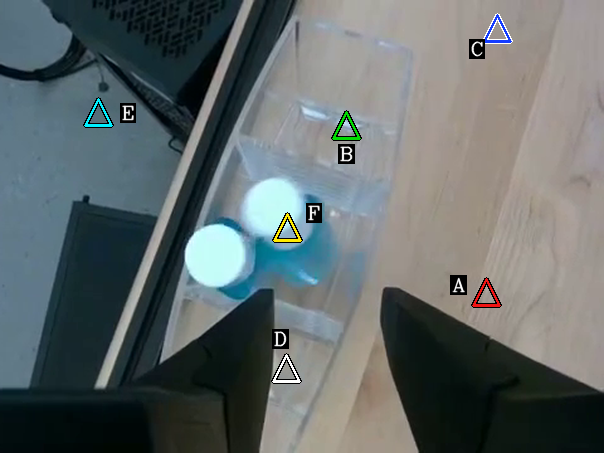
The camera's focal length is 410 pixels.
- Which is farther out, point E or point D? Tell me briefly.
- Point E, by depth.
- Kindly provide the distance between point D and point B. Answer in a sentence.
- I'd say 14.6 centimeters.
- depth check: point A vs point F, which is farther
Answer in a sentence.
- Point A is further.
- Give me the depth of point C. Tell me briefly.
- Somewhere near 25.3 centimeters.
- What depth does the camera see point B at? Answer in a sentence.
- It's roughly 24.5 centimeters from the lens.
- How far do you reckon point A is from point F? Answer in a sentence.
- I get 14.8 centimeters.
